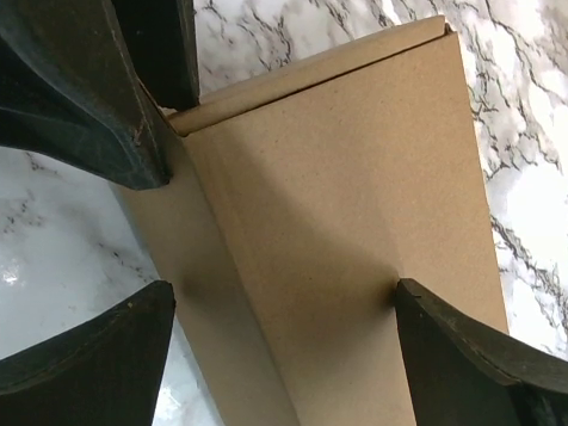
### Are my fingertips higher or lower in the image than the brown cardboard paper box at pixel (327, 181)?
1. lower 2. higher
1.

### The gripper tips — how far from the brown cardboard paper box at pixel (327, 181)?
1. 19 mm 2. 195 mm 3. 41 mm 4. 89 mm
3.

